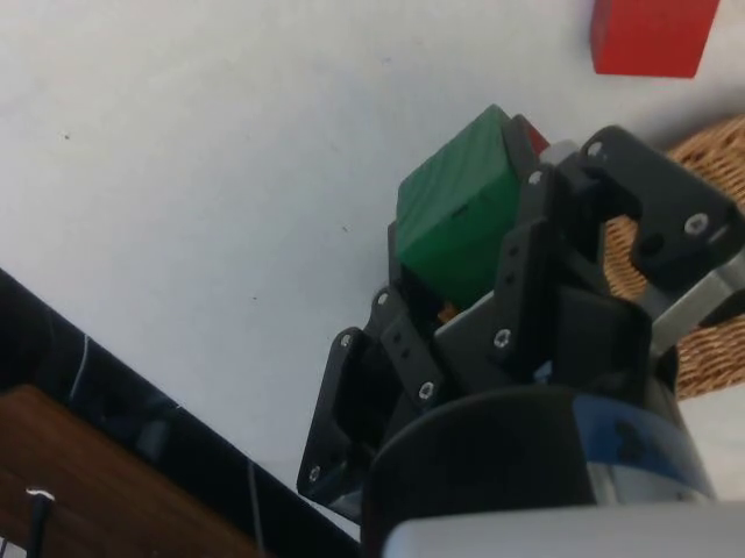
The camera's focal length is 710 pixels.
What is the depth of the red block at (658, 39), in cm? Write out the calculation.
True span: about 5.8 cm
Endpoints: (589, 39), (707, 39)
Span in the image = 707 - 589 = 118 px
Depth = focal length * true span / span in the image = 710 * 5.8 / 118 = 34.9 cm
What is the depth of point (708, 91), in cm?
41.0
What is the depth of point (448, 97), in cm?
43.5
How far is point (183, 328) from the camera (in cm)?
62.9
